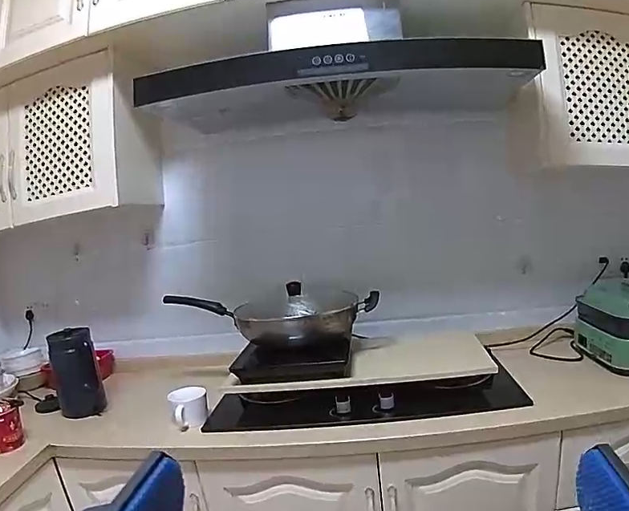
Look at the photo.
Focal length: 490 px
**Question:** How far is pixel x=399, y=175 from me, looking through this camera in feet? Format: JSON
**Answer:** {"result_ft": 4.7}

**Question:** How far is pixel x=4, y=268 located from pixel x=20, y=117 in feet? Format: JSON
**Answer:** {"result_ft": 2.1}

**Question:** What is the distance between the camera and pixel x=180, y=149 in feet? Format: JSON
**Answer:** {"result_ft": 4.9}

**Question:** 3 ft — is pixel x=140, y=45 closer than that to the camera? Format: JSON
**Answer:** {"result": false}

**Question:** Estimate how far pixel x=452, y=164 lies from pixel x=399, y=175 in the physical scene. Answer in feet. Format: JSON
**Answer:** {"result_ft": 0.5}

